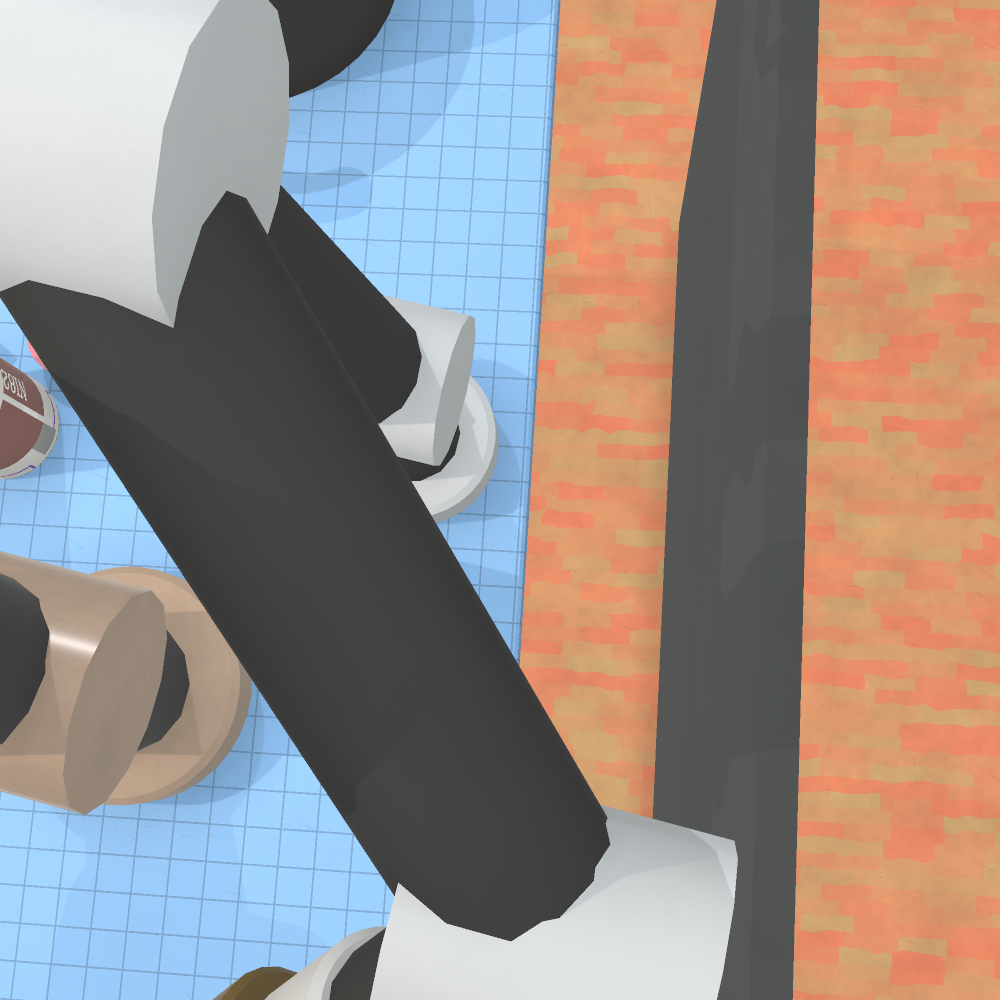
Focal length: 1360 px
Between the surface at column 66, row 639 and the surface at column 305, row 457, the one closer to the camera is the surface at column 305, row 457.
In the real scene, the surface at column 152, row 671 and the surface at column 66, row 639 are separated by 80 mm, point to point.
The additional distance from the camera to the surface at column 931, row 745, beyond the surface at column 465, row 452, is 891 mm.
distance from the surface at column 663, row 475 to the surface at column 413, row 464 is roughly 1047 mm
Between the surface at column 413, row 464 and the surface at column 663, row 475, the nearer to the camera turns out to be the surface at column 413, row 464.
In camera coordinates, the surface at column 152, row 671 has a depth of 642 mm.
